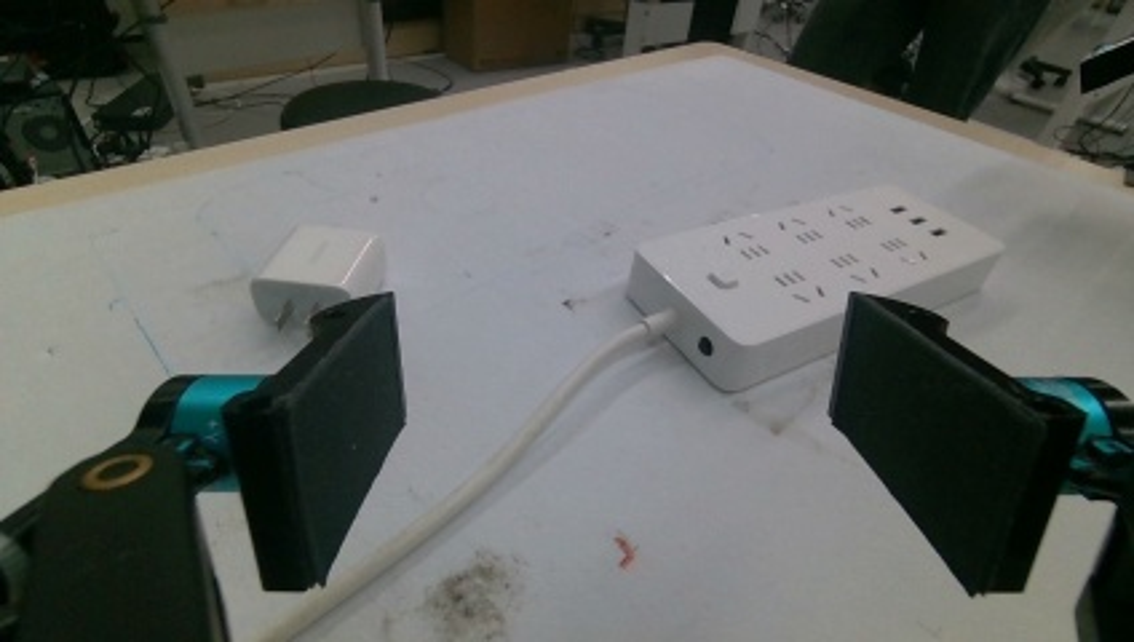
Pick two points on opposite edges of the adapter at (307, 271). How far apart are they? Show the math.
Real size ≈ 6.4 cm
Endpoints: (250, 296), (381, 241)
Size in the image = √((381 − 250)² + (296 − 241)²) = 142 px
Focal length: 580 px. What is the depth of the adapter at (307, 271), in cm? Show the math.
Depth = focal length × real size ÷ size in the image = 580 × 6.4 ÷ 142 = 26.1 cm
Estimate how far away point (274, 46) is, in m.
1.650
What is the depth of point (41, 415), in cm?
22.3
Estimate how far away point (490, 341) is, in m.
0.278
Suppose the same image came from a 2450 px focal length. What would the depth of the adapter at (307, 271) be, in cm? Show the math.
Depth = focal length × real size ÷ size in the image = 2450 × 6.4 ÷ 142 = 110.4 cm
